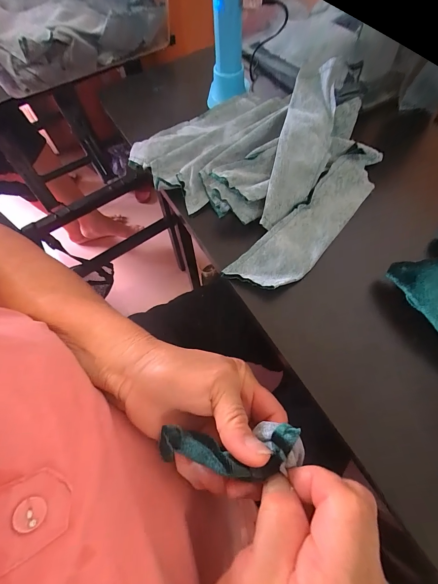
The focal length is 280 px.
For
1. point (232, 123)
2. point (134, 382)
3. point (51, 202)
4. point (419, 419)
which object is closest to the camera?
point (134, 382)

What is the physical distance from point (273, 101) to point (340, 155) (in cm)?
11.1

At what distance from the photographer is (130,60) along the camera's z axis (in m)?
0.42

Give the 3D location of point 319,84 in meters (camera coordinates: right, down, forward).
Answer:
(0.104, -0.213, 0.288)

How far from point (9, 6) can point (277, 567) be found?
681mm

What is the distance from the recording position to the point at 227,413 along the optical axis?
0.596 feet

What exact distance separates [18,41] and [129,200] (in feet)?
3.15

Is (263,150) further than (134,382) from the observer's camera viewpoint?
Yes

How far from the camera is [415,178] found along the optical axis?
37.9 centimetres

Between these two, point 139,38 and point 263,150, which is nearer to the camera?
point 263,150

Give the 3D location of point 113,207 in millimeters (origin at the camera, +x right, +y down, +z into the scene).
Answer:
(-485, -388, 1281)

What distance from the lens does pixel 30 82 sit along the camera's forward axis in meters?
0.38

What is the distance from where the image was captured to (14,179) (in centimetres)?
81.9

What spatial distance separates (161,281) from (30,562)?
1086mm

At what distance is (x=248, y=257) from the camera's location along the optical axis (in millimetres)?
257

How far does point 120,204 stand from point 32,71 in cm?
94.4

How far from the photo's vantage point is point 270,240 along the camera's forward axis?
0.25 m

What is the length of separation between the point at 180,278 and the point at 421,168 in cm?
89.0

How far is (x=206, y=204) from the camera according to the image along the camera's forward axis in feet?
0.97

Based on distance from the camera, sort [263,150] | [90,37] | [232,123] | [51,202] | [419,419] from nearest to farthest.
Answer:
1. [419,419]
2. [263,150]
3. [232,123]
4. [90,37]
5. [51,202]

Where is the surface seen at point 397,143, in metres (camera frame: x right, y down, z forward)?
(0.242, -0.201, 0.378)

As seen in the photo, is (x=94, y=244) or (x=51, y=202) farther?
(x=94, y=244)

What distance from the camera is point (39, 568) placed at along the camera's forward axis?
0.378ft
